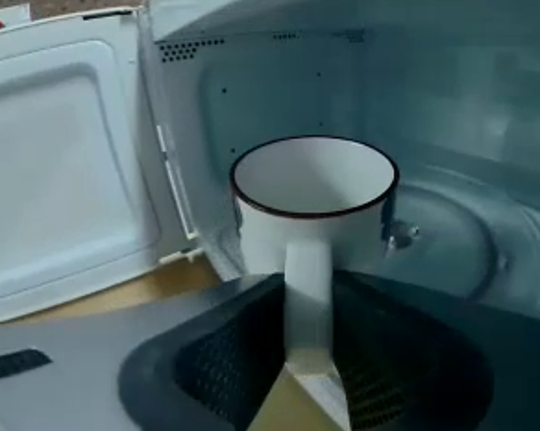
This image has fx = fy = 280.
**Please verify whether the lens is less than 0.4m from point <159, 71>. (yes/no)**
Yes

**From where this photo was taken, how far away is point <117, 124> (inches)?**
8.3

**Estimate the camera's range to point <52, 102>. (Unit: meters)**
0.180

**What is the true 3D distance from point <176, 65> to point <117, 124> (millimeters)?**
69

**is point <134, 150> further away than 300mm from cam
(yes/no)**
No

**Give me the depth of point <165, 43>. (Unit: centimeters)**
18.8

